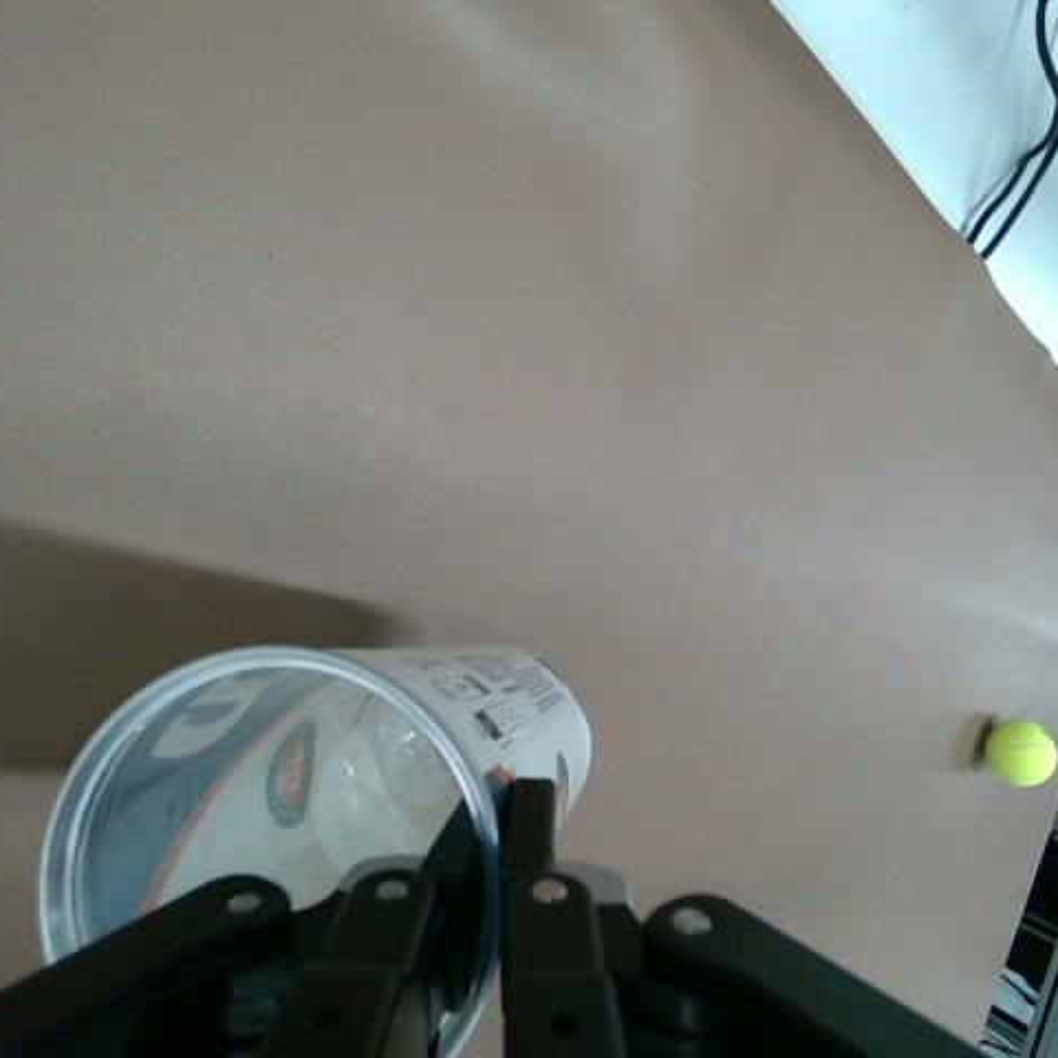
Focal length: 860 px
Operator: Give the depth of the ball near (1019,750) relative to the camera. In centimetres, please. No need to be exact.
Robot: 101 cm
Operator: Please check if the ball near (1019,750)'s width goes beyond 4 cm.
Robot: yes
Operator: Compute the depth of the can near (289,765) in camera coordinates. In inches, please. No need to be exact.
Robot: 8 in
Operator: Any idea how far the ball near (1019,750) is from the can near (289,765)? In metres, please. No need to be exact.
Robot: 1.04 m
